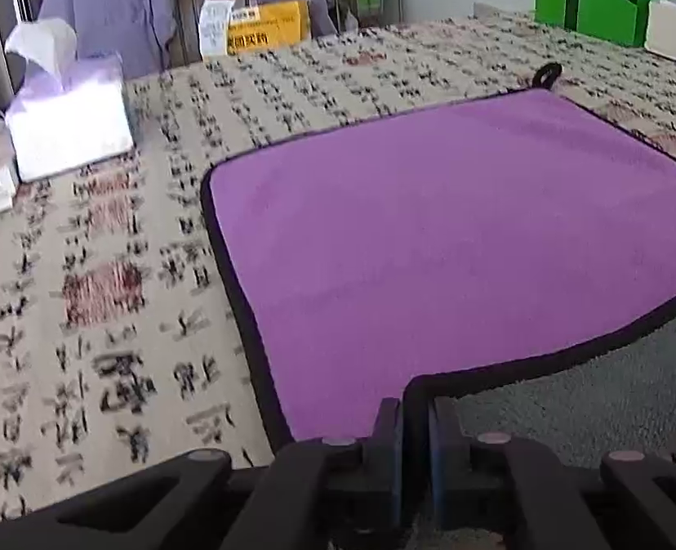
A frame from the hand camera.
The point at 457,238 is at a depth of 31 centimeters.
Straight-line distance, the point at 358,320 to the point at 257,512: 19 centimeters.
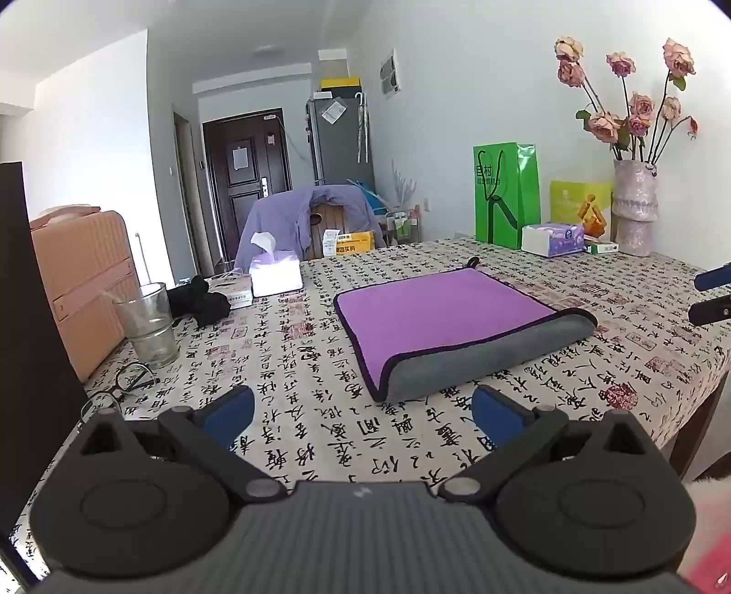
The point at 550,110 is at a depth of 92 centimeters.
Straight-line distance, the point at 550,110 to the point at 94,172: 328 centimeters.
